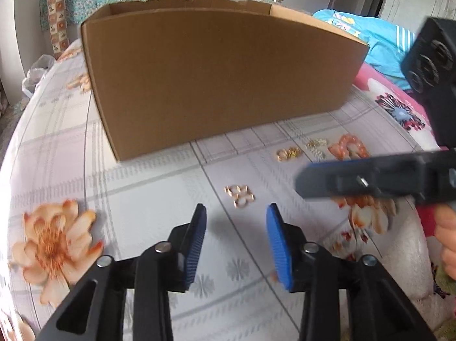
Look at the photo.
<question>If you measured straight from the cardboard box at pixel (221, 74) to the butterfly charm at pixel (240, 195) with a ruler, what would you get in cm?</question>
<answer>9.0</answer>
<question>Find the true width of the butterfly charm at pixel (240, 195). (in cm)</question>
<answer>1.6</answer>
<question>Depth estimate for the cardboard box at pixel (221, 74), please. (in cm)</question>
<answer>13.1</answer>
